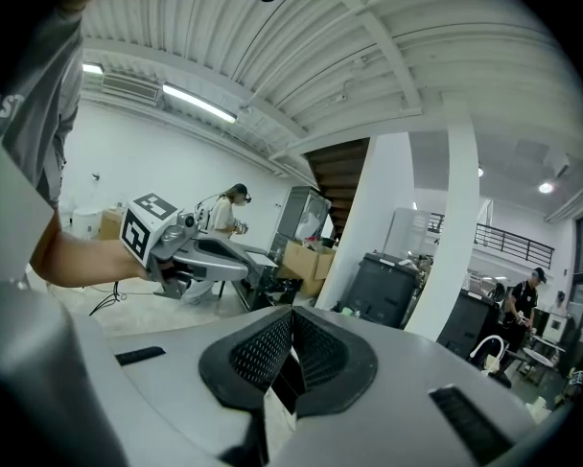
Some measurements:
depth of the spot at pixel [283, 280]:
1.3 m.
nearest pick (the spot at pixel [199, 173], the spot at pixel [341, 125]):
The spot at pixel [341, 125].
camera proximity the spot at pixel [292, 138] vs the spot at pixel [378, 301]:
The spot at pixel [378, 301].
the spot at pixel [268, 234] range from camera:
3.8 m.
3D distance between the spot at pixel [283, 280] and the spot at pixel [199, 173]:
2.8 m.
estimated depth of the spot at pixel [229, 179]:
3.0 m.
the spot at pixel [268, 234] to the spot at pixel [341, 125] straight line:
3.0 m.
